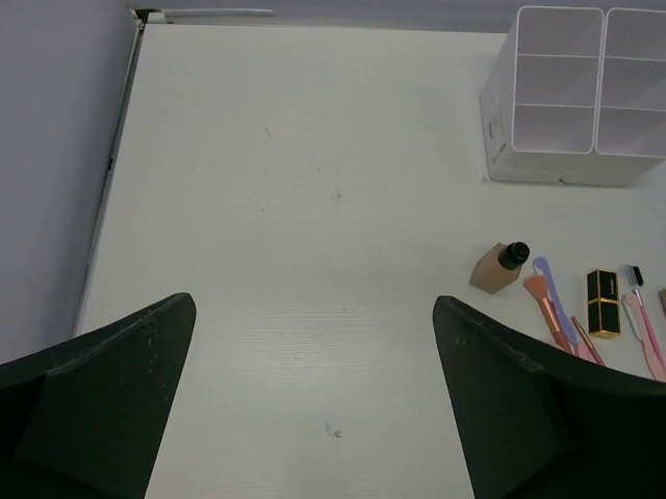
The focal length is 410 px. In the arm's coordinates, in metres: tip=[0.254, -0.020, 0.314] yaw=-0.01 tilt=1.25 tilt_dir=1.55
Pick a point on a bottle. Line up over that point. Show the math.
Bottle: pixel (497, 267)
Going straight down, the gripper lands at: (316, 373)
Gap right in the picture ≈ 0.182 m
Gap up in the picture ≈ 0.099 m
Picture right, in the arm's axes = (cos(yaw), sin(yaw)) = (cos(-0.01), sin(-0.01)) = (1.000, -0.010)
Picture up, in the arm's axes = (-sin(yaw), cos(yaw)) = (0.010, 1.000)
Move = gap right · picture right + gap up · picture up = 0.182 · (1.000, -0.010) + 0.099 · (0.010, 1.000) = (0.183, 0.097) m
Target = tip + move = (0.254, -0.020) + (0.183, 0.097) = (0.437, 0.077) m
Distance to move = √(0.183² + 0.097²) = 0.207 m
Lined up before the move (within 0.02 m)? 0.207 ≥ 0.02, so no
